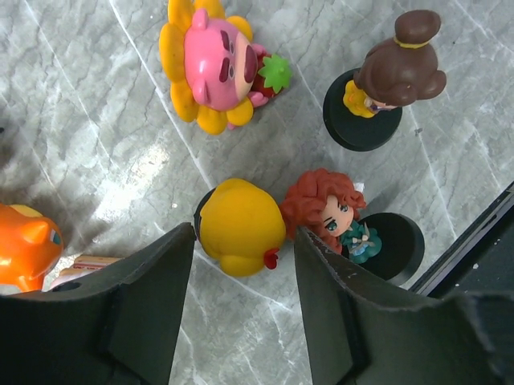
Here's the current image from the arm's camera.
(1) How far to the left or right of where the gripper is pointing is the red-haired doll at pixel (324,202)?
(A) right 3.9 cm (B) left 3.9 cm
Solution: (A)
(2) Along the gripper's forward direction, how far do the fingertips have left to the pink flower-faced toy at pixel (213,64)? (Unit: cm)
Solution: 3.3 cm
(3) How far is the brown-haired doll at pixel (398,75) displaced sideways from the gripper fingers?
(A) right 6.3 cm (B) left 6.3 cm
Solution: (A)
